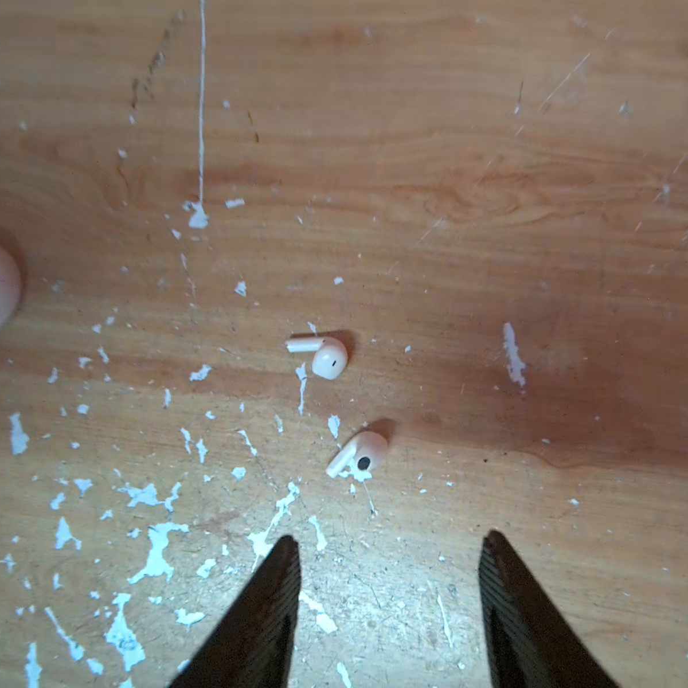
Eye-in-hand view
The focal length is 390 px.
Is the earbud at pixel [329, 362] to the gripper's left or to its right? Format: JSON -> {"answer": "left"}
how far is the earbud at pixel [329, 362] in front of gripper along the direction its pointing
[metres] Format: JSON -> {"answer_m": 0.093}
